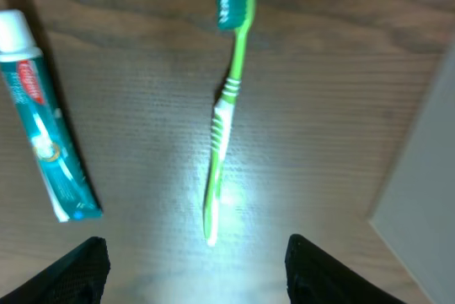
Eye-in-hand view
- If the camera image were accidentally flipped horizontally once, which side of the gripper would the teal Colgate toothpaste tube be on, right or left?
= right
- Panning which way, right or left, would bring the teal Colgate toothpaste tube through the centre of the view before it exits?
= left
